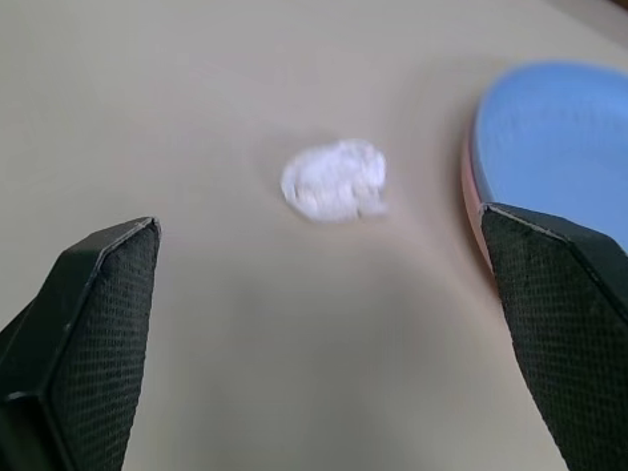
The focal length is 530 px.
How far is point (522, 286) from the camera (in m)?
0.085
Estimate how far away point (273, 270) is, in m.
0.192
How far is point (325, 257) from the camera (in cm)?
20.3
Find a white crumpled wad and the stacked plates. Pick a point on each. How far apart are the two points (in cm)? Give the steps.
White crumpled wad: pixel (337, 178), depth ≈ 20.9 cm
Stacked plates: pixel (595, 156), depth ≈ 26.7 cm
Offset in the image plane ≈ 14.3 cm
Depth offset = 26.7 - 20.9 = 5.8 cm
Straight-line distance = sqrt(offset in the image plane^2 + depth offset^2) = sqrt(14.3^2 + 5.8^2) = 15.4 cm
